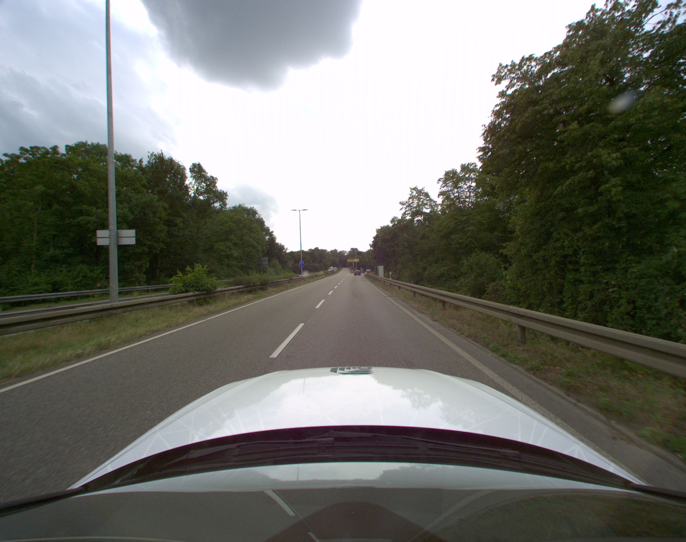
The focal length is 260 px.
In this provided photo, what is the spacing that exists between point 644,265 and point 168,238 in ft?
118

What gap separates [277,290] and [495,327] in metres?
15.5

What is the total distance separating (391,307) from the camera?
1016 centimetres

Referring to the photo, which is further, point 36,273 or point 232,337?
point 36,273

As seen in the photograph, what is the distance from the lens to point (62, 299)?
20552 millimetres

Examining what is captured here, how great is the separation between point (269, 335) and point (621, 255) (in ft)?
30.6

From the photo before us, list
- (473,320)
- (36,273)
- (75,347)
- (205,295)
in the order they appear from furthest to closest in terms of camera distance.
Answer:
(36,273) → (205,295) → (473,320) → (75,347)

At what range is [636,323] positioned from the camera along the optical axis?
19.4ft

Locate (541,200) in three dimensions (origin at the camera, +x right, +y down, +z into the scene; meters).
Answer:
(7.14, -2.50, 9.45)

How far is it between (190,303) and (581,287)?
13.3 metres

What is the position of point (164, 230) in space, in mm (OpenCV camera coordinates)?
(-18769, -3884, 26263)

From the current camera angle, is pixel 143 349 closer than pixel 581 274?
Yes

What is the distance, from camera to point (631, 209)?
6.37 m

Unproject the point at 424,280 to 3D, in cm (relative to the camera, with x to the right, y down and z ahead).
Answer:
(654, 97, 2188)

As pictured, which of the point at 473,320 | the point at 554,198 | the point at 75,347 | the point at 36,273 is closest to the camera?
the point at 75,347

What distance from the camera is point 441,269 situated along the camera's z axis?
2081cm

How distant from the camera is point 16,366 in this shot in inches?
153

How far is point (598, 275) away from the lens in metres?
6.90

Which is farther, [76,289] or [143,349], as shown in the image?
[76,289]

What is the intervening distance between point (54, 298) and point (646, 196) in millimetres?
28830

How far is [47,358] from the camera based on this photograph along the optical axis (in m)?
4.25

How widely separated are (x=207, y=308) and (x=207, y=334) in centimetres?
402

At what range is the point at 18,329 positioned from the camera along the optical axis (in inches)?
190
